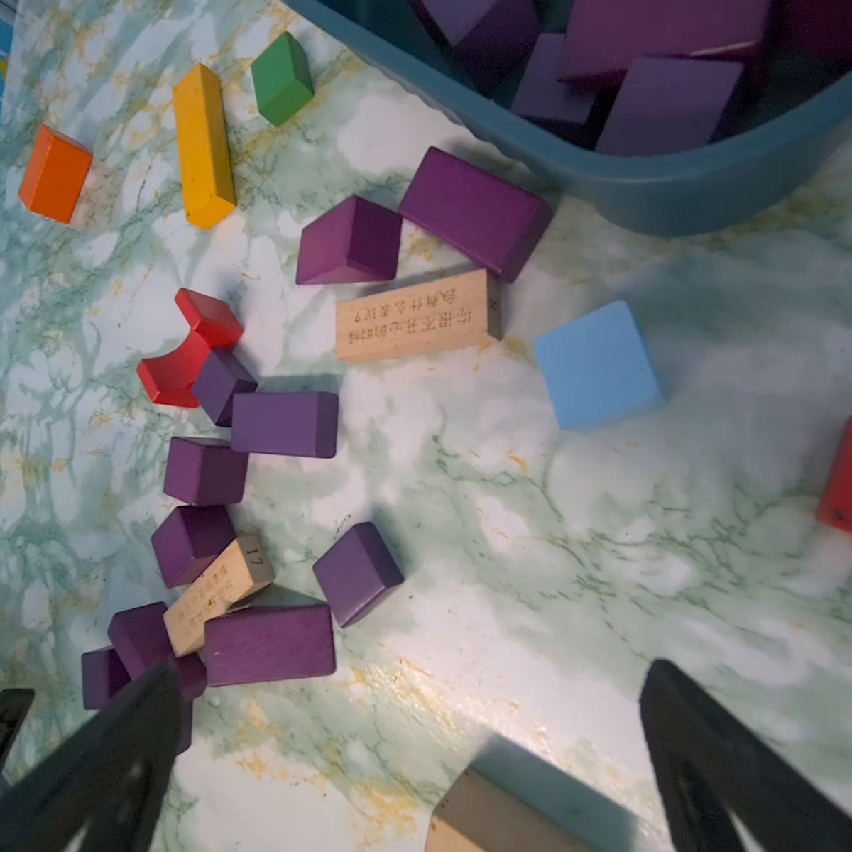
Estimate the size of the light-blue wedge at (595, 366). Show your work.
Real size ≈ 3.1 cm
Endpoints: (578, 318), (615, 421)
Size in pixels = √((615 − 578)² + (421 − 318)²) = 109 px
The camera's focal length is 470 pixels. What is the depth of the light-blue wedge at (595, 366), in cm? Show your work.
Depth = focal length × real size / size in pixels = 470 × 3.1 / 109 = 13.4 cm
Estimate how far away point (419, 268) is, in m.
0.212
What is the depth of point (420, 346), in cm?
19.6
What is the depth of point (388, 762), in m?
0.200
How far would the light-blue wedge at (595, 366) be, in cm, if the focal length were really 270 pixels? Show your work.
Depth = focal length × real size / size in pixels = 270 × 3.1 / 109 = 7.7 cm
